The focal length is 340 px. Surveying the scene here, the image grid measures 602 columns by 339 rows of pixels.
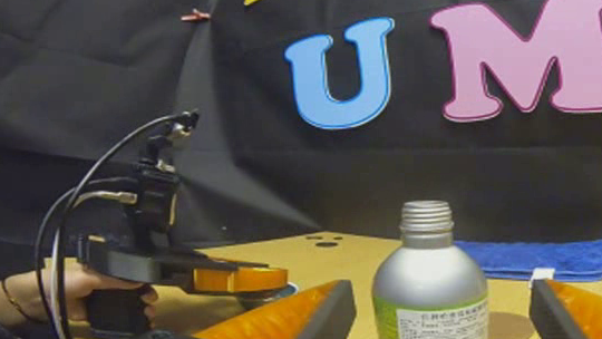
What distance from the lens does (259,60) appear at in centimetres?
85.8

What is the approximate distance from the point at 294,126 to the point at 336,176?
0.182 metres

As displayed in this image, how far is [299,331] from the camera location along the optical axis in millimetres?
107

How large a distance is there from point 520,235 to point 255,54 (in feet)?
2.626

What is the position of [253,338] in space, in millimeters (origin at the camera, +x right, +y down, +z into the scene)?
(-24, 65, 103)

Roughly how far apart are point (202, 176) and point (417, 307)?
0.811 metres

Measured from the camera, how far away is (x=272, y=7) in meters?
0.829

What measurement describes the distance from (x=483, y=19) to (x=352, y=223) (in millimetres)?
584

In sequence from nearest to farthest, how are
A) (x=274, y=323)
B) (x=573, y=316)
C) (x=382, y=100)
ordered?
(x=573, y=316) < (x=274, y=323) < (x=382, y=100)

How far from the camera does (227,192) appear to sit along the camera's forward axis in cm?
91.6

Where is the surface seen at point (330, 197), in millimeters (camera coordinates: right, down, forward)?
(71, 77, 820)

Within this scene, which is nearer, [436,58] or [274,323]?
[274,323]

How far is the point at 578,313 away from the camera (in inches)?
3.10

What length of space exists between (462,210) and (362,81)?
1.223 ft

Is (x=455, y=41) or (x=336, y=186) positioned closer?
(x=455, y=41)

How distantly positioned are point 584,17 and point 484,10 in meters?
0.196

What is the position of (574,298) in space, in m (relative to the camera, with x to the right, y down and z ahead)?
(0.101, 0.061, 0.090)

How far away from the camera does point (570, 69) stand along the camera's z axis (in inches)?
16.20

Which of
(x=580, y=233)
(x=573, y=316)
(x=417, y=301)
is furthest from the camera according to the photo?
(x=580, y=233)

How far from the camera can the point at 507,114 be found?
0.506 m

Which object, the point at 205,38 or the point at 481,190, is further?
the point at 205,38

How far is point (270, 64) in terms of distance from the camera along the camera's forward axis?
86.4 centimetres

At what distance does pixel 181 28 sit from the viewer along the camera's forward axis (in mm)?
880
